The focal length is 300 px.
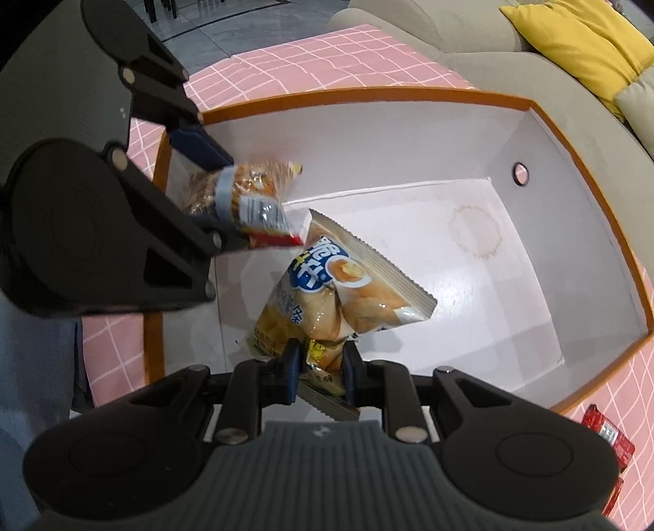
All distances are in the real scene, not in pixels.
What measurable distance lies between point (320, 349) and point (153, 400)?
0.077 meters

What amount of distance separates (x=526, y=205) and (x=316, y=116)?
205 millimetres

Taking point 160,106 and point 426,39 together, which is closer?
point 160,106

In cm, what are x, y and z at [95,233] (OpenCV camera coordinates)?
(-5.7, -1.1, 6.1)

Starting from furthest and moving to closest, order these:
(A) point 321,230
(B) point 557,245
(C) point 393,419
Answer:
1. (B) point 557,245
2. (A) point 321,230
3. (C) point 393,419

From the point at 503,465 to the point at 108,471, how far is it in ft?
0.244

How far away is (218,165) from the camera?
17.1 cm

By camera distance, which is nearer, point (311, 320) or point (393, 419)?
point (393, 419)

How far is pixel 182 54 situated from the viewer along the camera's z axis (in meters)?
1.150

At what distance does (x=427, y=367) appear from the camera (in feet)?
0.715

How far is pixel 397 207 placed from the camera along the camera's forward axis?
0.269 meters

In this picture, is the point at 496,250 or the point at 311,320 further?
the point at 496,250

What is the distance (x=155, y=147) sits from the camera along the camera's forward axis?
306 mm

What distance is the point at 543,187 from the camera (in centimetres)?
20.6

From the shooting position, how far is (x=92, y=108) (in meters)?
0.063

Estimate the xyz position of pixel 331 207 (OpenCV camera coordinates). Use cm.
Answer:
(0.8, -6.1, 26.9)

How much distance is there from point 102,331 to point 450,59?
667 millimetres

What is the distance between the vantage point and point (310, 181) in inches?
10.23

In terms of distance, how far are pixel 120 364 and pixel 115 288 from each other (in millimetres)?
202

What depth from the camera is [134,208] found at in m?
0.086

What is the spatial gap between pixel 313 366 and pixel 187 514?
0.320 feet

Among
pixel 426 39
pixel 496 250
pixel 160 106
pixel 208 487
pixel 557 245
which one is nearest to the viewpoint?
pixel 208 487

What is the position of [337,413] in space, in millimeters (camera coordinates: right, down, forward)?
(7, 62, 129)
